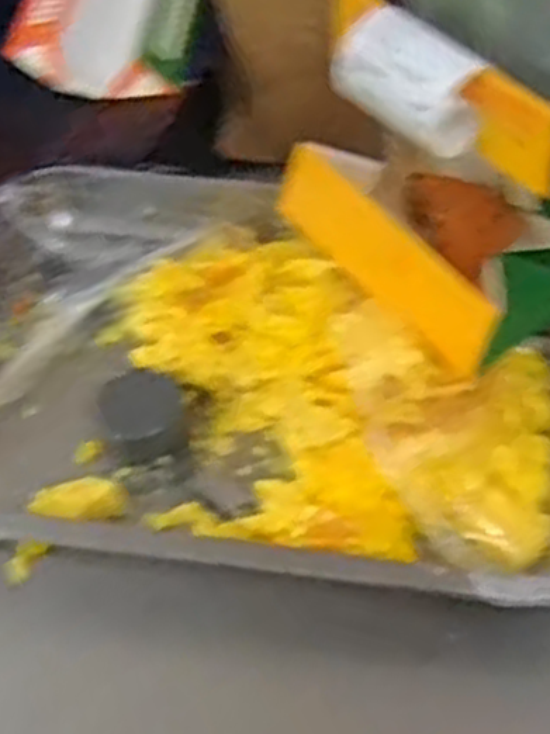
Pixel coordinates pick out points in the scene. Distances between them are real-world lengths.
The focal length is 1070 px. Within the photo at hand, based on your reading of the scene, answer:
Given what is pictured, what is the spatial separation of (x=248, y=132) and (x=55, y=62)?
15.0 cm

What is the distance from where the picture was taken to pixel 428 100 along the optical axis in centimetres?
54.7

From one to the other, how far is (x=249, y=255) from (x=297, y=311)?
7.6 centimetres

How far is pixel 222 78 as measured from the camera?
0.74m

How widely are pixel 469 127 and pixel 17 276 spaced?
1.057 feet

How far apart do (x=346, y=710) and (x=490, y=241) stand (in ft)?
0.90

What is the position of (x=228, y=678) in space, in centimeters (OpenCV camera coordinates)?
(-2.5, 16.8, 60.5)

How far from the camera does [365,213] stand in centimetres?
63.0

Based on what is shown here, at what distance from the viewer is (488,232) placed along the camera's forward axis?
2.037 ft

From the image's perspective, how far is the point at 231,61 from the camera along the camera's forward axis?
0.73 meters

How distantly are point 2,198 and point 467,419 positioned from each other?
1.192ft

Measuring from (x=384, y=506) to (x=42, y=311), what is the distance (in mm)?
282

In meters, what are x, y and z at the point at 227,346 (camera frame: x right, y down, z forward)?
(-0.028, -0.013, 0.636)

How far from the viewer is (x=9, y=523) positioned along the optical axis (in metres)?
0.57

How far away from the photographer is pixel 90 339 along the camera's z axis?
2.294ft

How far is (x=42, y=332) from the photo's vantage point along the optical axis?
2.332 ft

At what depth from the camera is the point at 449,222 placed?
61.8 cm

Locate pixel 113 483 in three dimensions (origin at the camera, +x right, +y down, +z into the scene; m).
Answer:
(-0.090, 0.063, 0.611)
